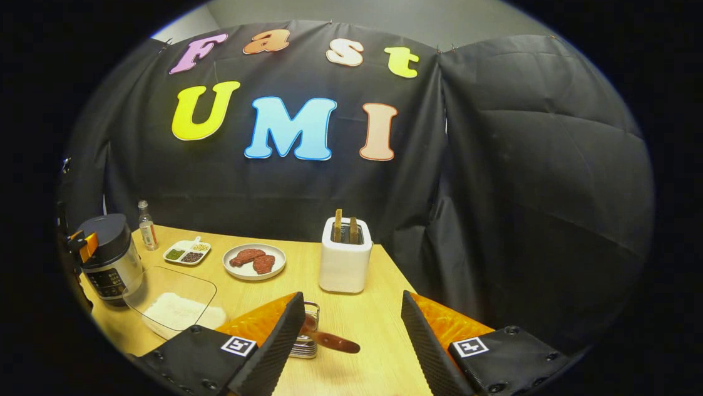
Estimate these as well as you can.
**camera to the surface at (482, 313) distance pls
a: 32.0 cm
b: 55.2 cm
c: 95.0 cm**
b

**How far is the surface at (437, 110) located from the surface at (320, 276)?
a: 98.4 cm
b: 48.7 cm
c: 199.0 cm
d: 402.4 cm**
a

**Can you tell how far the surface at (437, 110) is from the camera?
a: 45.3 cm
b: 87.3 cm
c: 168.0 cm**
b

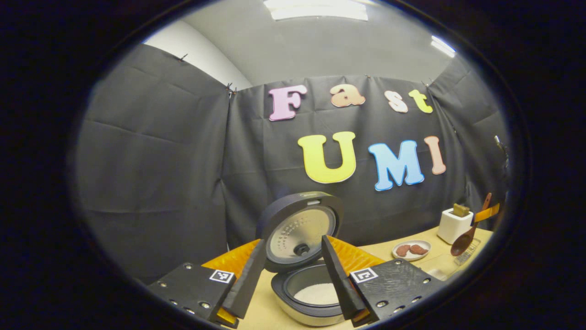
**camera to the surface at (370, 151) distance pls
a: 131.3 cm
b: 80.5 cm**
b

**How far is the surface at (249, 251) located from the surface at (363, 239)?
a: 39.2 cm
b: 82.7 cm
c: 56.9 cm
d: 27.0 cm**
b

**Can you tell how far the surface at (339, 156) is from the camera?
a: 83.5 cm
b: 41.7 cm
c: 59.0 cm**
a

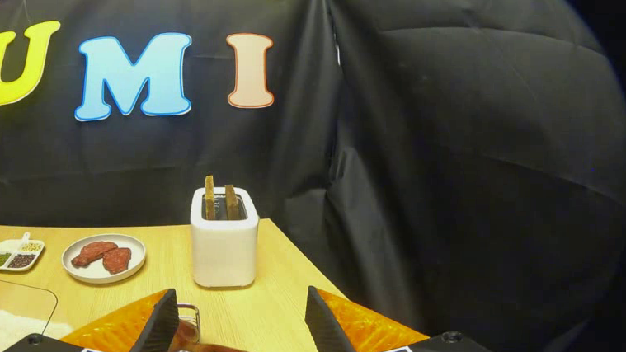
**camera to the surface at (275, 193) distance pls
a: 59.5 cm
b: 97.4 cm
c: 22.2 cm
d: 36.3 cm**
b

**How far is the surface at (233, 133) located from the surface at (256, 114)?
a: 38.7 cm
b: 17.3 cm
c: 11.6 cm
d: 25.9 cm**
c

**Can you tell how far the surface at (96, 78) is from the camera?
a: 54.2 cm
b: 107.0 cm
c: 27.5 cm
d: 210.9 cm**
a

